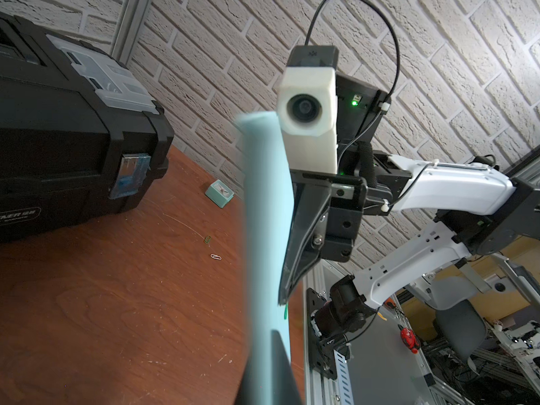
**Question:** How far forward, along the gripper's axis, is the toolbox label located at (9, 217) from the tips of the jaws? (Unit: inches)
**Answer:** Looks like 6.0 inches.

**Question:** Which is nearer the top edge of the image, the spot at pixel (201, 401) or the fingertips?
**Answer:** The fingertips are closer to the top edge than the spot at pixel (201, 401).

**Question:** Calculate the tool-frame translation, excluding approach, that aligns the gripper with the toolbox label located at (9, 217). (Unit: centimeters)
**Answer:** You'd move 28.0 centimeters left and 3.0 centimeters down.

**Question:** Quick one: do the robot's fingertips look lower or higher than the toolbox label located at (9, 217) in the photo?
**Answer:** In the photo, the robot's fingertips appear lower than the toolbox label located at (9, 217).

